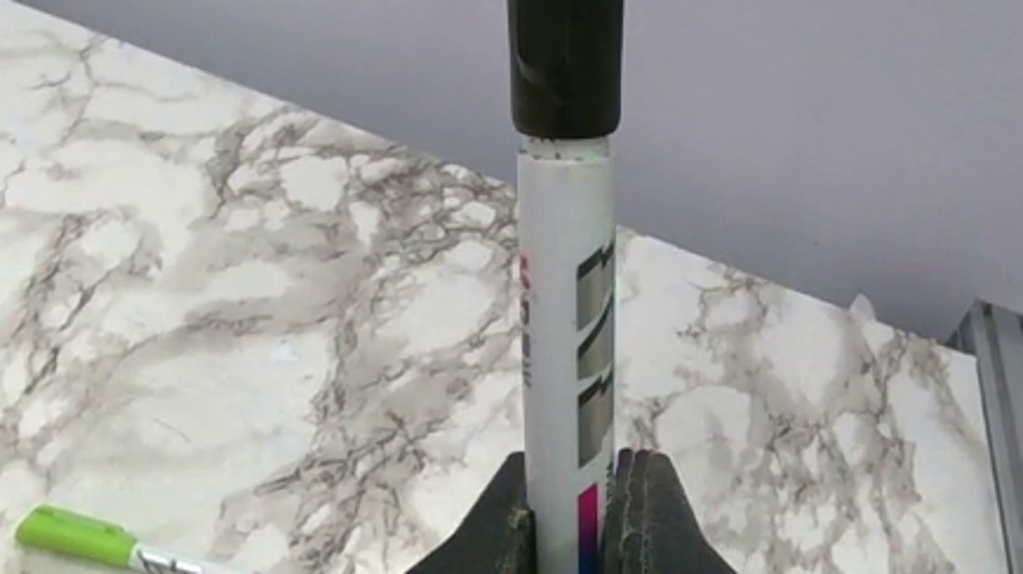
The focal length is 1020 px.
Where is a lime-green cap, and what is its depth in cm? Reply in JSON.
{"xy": [55, 530], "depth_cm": 37.6}
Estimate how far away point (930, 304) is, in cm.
72.7
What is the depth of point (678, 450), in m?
0.529
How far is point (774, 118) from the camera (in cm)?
65.8
